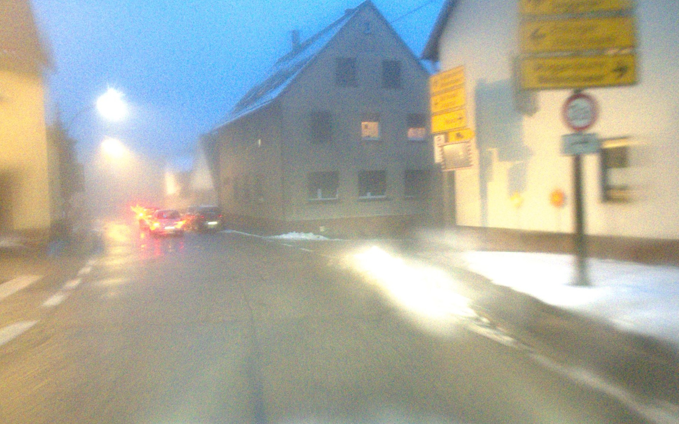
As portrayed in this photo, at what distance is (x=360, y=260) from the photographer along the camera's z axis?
46.3 ft

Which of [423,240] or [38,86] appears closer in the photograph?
[38,86]

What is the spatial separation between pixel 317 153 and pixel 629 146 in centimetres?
1954

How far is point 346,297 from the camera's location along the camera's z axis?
10.2m

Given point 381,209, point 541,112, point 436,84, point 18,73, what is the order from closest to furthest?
point 541,112 < point 436,84 < point 18,73 < point 381,209

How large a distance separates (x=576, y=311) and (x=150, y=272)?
417 inches

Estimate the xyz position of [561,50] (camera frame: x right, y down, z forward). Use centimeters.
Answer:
(332, -232, 876)

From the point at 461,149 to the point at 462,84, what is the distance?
63.0 inches

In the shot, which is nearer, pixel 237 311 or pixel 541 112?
pixel 237 311

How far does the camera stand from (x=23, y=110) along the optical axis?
788 inches

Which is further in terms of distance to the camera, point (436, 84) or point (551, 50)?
point (436, 84)

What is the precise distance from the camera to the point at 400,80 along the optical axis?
106ft

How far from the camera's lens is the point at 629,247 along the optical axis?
1244 cm

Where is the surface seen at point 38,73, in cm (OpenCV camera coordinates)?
(-1025, -450, 2018)

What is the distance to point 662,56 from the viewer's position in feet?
37.9

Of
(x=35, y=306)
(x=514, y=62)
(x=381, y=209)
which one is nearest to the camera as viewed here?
(x=35, y=306)

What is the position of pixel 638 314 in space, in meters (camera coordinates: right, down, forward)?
(3.82, 1.25, 7.46)

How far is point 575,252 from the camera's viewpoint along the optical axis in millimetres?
13637

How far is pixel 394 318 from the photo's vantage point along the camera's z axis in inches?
324

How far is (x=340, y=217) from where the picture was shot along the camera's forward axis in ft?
102

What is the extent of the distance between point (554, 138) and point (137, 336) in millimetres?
10752

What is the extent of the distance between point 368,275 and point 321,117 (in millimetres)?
19244

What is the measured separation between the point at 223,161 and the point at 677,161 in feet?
114
